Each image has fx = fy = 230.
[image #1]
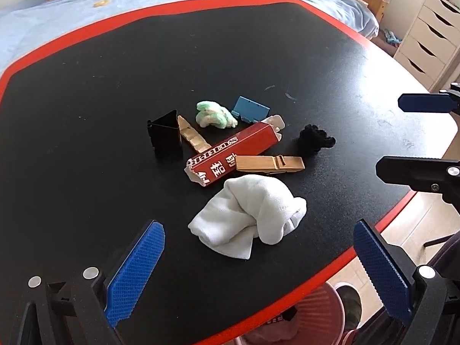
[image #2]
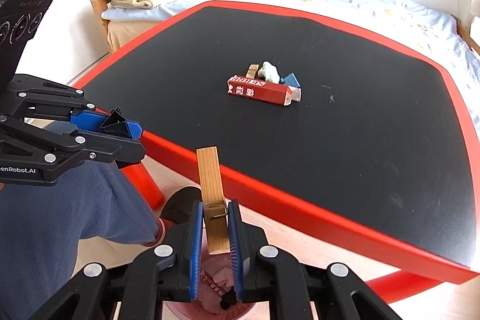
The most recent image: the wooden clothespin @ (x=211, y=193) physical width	0.5 inches.
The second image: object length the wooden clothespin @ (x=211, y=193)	2.4 inches.
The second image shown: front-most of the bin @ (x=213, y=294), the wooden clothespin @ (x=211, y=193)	The wooden clothespin.
